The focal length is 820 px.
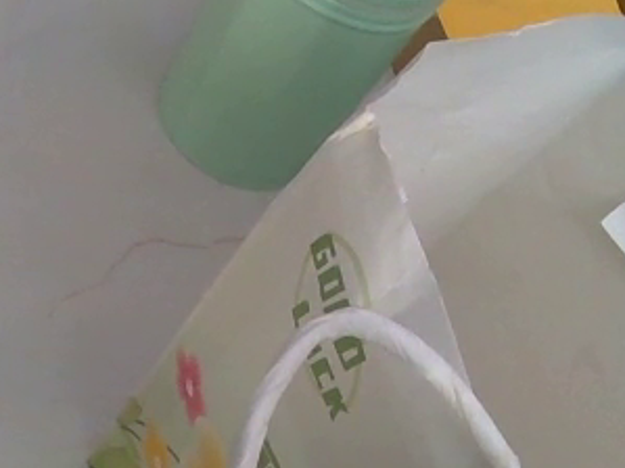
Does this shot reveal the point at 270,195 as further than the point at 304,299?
Yes

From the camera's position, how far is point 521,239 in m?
0.281

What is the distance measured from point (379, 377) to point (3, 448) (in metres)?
0.247

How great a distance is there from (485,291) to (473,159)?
6.1 cm

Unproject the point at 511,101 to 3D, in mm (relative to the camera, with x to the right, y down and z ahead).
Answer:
(52, -35, 230)

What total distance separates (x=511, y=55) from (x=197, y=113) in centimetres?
26.1

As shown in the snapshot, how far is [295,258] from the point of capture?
0.585 ft

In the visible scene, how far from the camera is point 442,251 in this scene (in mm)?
304

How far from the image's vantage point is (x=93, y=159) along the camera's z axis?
1.443 ft

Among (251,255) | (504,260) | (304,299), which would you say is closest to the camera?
(304,299)

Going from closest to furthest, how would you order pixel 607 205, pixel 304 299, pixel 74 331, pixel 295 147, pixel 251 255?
pixel 304 299 < pixel 251 255 < pixel 607 205 < pixel 74 331 < pixel 295 147

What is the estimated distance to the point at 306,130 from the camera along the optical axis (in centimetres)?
43.9

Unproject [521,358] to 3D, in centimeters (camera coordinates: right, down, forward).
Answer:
(7.1, 4.3, 28.9)

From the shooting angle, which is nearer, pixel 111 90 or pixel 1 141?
pixel 1 141

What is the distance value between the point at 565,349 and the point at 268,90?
202mm

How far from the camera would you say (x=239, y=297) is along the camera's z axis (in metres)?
0.201

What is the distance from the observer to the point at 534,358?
0.286 m

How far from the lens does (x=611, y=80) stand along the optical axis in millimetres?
242

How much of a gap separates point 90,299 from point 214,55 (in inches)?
5.41

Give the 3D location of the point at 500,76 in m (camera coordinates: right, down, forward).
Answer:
(0.046, -0.039, 0.215)

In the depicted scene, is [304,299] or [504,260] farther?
[504,260]

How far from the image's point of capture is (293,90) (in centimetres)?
41.0
